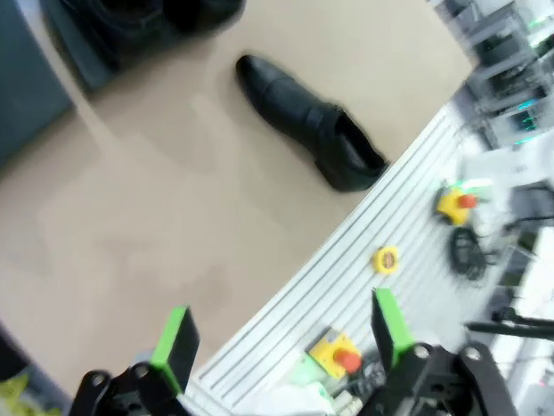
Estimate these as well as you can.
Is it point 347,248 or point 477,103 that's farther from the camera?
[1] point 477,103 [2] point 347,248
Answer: [1]
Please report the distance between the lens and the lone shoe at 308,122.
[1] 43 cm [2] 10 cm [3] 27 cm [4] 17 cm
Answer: [1]
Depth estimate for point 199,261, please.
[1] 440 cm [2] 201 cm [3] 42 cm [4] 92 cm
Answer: [3]
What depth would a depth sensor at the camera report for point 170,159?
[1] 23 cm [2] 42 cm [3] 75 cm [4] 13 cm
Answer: [2]
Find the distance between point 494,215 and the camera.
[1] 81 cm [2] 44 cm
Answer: [1]
